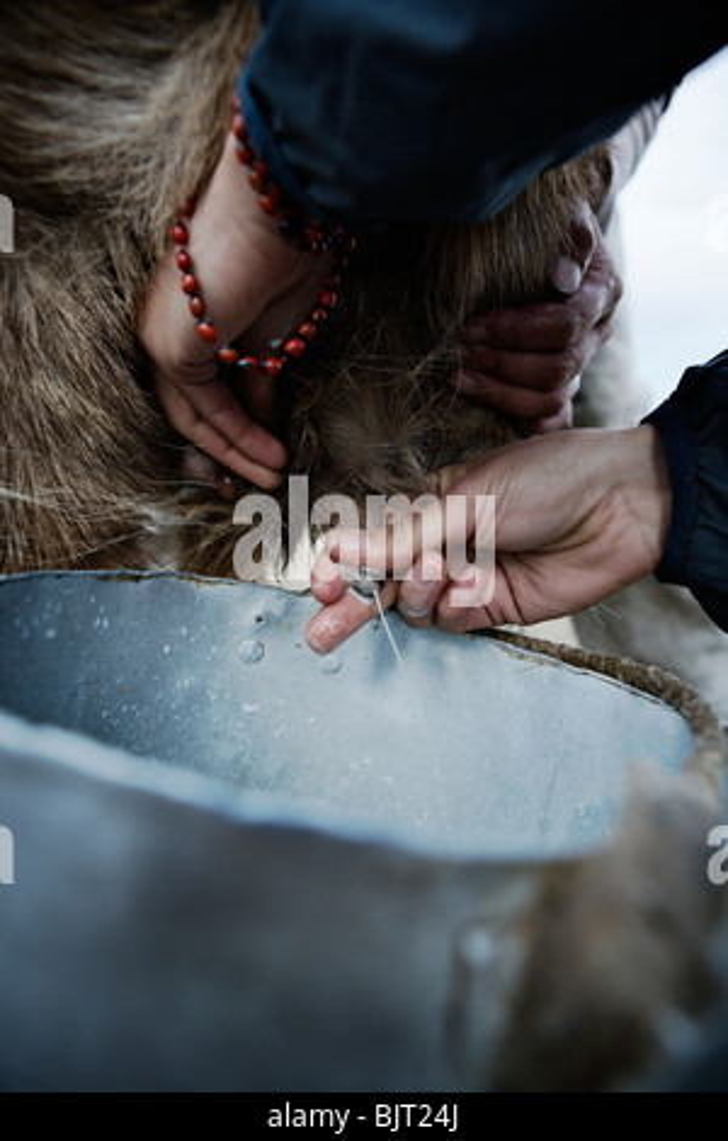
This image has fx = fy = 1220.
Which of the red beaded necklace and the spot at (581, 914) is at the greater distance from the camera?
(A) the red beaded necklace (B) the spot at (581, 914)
A
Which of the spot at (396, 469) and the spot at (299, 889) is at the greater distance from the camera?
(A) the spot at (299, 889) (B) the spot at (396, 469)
B
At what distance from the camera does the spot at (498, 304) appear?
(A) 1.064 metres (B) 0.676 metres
B
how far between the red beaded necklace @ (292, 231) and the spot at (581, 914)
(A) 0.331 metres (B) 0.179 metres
A
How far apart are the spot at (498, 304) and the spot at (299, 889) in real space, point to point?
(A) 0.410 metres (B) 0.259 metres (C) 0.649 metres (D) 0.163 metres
A
